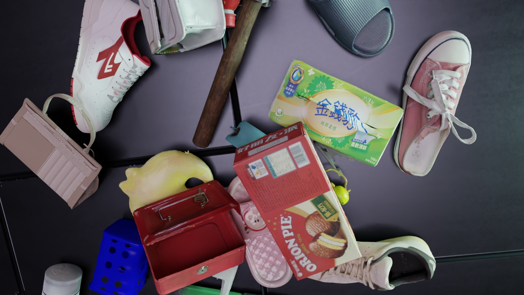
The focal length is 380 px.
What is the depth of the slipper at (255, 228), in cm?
67.4
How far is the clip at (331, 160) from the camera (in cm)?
65.7
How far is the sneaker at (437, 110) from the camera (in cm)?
59.5
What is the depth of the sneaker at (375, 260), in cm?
64.6
